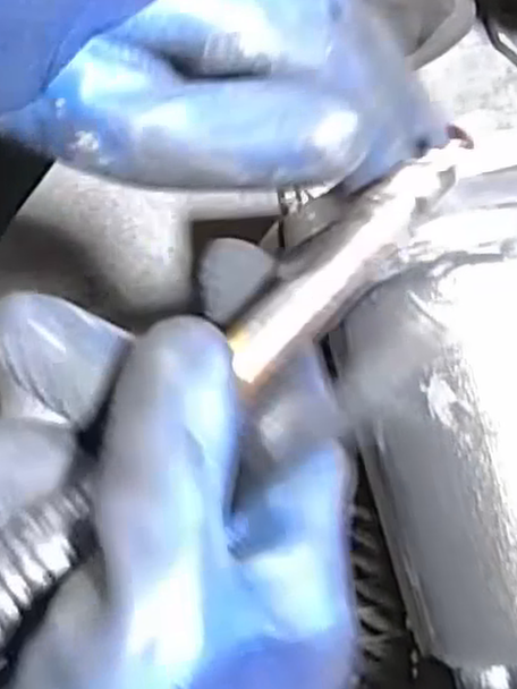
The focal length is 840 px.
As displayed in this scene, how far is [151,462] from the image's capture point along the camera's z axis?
180 millimetres

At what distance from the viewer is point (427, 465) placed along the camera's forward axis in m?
0.325

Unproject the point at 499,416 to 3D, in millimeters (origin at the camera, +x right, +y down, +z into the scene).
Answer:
(85, 23, 310)

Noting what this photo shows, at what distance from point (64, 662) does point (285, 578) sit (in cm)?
5.0

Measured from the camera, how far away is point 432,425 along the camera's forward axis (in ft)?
1.058

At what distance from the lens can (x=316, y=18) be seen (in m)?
0.217

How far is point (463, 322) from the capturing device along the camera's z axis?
0.318 metres

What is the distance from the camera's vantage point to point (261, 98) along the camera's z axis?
20.5 centimetres

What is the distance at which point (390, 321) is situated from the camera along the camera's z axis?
0.332 m

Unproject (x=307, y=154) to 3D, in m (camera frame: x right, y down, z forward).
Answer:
(0.012, -0.047, 0.202)

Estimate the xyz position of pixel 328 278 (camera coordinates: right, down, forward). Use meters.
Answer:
(0.018, -0.018, 0.216)

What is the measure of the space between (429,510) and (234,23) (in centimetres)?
19.7

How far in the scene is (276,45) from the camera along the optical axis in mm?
211

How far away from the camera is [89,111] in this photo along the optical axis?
20.0 cm
